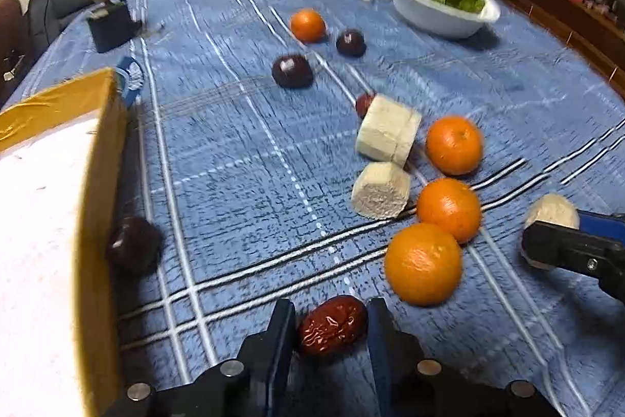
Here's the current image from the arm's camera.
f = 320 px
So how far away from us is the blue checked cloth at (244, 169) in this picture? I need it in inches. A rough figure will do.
7 in, roughly.
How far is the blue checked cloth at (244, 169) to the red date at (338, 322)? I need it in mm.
About 106 mm.
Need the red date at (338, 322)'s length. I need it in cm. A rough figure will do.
It's 3 cm long.
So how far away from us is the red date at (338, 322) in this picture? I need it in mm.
Looks like 112 mm.
